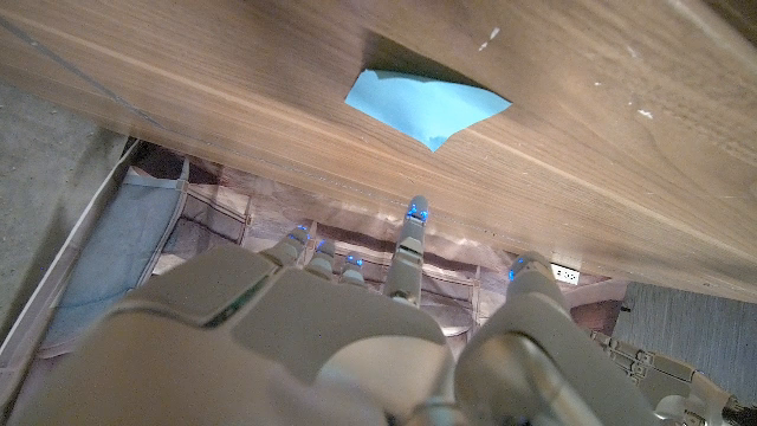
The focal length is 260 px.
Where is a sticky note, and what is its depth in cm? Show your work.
Location: (427, 105)
Opposite edges: (347, 97), (476, 122)
Size in the image = √((476 − 347)² + (122 − 97)²) = 131 px
Actual size ≈ 8.4 cm
Depth = focal length × actual size ÷ size in the image = 260 × 8.4 ÷ 131 = 16.7 cm
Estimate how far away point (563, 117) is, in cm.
14.0
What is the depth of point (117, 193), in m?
0.588
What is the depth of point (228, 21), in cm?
13.7
